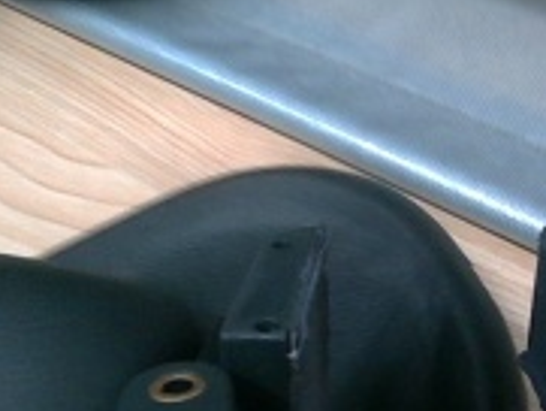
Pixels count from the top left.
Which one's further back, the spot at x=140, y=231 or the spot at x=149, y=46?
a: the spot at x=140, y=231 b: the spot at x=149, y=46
b: the spot at x=149, y=46

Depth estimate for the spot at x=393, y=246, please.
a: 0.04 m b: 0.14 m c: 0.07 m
b: 0.14 m

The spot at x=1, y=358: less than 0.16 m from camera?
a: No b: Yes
b: Yes

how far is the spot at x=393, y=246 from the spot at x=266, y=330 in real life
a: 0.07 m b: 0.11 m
a: 0.07 m

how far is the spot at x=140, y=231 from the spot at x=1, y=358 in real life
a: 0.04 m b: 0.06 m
b: 0.06 m

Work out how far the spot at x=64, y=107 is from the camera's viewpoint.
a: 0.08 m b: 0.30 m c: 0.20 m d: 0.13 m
c: 0.20 m

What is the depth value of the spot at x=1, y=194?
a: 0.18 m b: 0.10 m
a: 0.18 m

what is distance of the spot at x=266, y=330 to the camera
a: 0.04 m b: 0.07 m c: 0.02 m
b: 0.07 m

